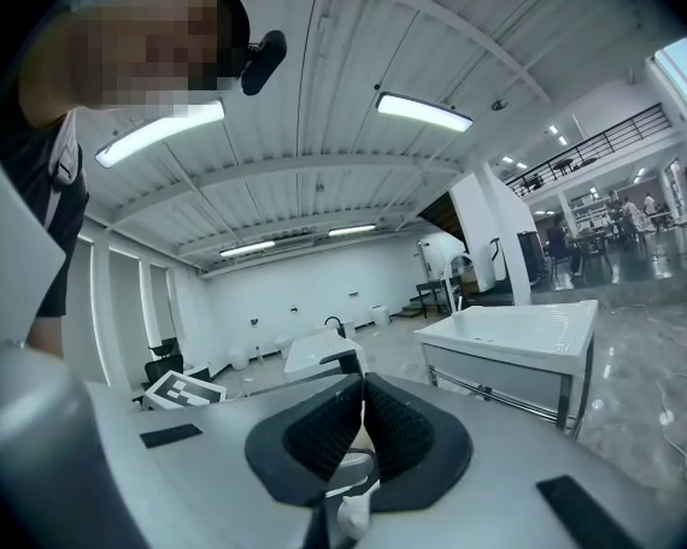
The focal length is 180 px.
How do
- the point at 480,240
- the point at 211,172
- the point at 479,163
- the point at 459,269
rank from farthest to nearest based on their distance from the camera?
the point at 459,269, the point at 480,240, the point at 479,163, the point at 211,172

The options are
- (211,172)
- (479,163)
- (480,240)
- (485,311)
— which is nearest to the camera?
(485,311)

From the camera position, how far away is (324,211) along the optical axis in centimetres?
377.0

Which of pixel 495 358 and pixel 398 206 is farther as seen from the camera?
pixel 398 206

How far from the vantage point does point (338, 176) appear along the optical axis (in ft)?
8.845

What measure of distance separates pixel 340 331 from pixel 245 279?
3.412 meters

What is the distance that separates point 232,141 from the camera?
153.8 centimetres

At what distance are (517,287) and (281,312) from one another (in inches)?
199.93

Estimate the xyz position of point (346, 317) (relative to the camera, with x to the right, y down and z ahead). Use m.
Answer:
(0.074, 1.174, 4.903)

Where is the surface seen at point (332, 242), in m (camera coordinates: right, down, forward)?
(-0.313, -0.863, 4.907)

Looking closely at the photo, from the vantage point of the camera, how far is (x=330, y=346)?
1.945m

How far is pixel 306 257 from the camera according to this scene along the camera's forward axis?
16.006ft

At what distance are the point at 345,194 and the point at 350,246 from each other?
1.945m

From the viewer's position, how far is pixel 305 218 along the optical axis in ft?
12.180

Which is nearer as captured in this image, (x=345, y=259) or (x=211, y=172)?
(x=211, y=172)

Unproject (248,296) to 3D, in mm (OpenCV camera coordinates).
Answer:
(-2488, 561, 4534)

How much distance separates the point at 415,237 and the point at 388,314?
8.508 feet

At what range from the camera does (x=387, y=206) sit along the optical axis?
12.150 ft

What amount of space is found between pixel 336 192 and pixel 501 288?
11.780ft

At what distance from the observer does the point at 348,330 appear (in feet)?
14.169

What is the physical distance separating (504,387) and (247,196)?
10.898 feet

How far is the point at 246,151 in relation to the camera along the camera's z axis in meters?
1.735

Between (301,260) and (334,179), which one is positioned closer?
(334,179)
